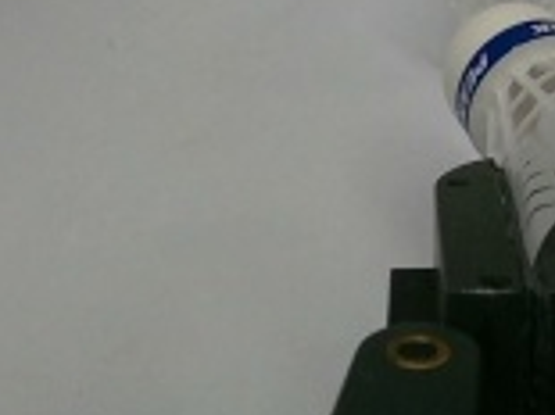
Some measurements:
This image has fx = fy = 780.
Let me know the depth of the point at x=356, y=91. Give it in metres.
about 0.198 m
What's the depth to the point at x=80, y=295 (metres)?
about 0.182 m
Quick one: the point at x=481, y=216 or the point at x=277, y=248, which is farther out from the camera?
the point at x=277, y=248
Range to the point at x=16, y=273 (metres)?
about 0.189 m
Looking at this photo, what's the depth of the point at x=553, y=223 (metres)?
about 0.090 m
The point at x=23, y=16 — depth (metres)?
about 0.240 m
